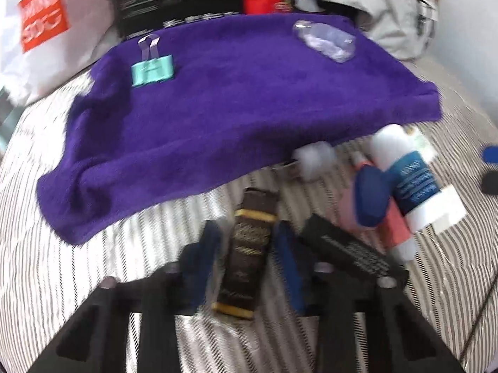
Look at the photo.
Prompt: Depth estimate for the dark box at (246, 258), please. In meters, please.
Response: About 0.110 m.

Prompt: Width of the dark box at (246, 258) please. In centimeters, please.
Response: Maybe 2.2 cm.

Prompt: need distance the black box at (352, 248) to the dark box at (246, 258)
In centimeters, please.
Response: Close to 6.1 cm.

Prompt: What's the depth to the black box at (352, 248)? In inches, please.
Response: Roughly 4.3 in.

